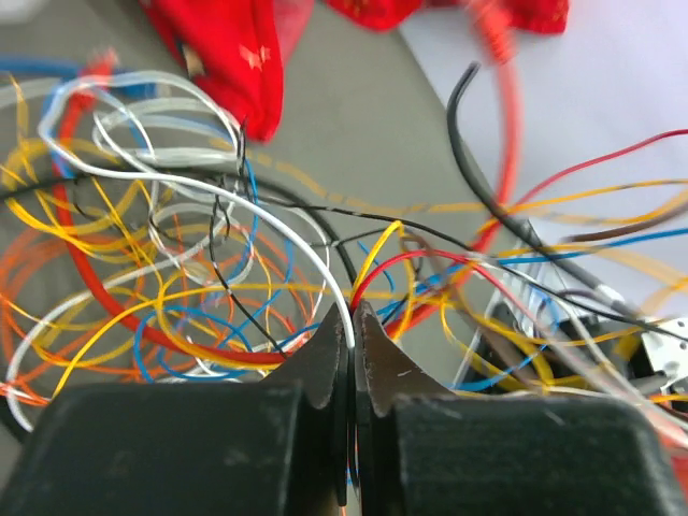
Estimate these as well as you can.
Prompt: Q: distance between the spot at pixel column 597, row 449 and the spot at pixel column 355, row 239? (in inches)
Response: around 14.0 in

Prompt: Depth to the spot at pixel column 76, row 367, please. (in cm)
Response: around 20.3 cm

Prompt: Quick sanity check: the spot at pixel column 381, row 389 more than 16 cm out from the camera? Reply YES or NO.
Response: NO

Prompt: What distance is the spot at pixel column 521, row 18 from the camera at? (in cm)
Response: around 50.5 cm

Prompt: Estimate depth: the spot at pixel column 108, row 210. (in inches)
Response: around 9.4 in

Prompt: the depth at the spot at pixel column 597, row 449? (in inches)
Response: around 1.2 in

